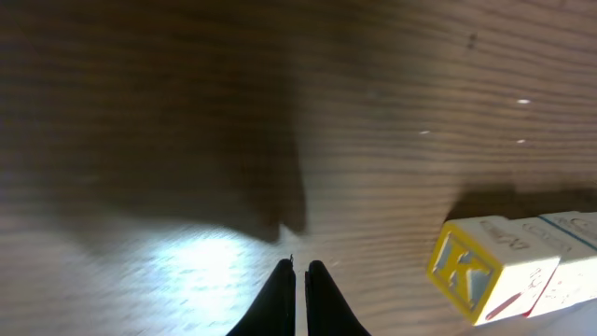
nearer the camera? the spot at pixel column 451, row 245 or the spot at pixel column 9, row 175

spot at pixel column 9, row 175

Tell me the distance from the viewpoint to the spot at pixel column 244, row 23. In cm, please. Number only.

7.4

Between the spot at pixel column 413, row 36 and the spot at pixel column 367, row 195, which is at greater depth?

spot at pixel column 367, row 195

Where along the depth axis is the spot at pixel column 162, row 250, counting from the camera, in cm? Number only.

9.2

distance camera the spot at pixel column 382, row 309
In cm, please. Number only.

14.5

